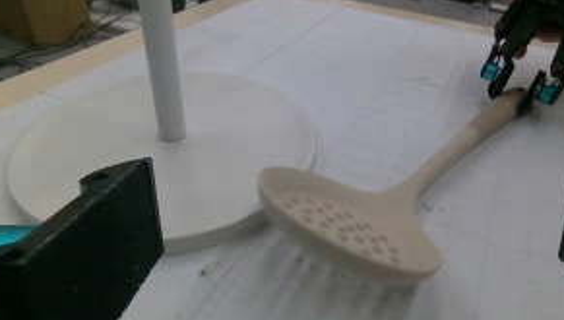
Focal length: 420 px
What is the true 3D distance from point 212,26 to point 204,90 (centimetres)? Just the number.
19.9
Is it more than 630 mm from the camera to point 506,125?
No
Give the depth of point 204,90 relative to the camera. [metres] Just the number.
0.374
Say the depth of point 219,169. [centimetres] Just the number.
28.5
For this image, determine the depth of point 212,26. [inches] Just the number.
21.2
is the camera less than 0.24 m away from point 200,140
No
